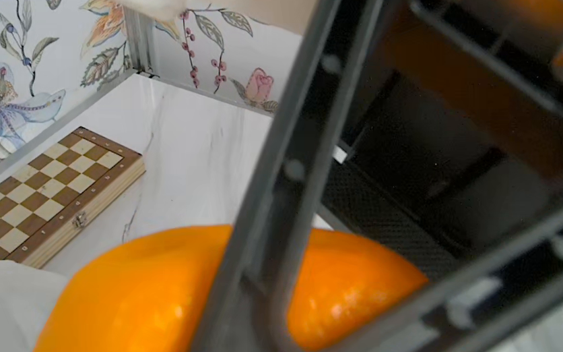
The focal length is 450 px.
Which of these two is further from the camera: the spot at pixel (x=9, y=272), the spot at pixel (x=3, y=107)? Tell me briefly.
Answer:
The farther one is the spot at pixel (x=3, y=107).
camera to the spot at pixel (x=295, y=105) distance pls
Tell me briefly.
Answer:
Depth: 60 millimeters.
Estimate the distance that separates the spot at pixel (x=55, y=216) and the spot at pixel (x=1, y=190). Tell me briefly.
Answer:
Around 90 millimeters, point to point.
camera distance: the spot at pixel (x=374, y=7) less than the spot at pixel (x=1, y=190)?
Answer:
yep
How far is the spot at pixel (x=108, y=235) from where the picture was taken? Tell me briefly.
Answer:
Looks like 549 millimeters.
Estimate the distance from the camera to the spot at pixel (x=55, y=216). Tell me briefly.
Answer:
Depth: 525 millimeters.
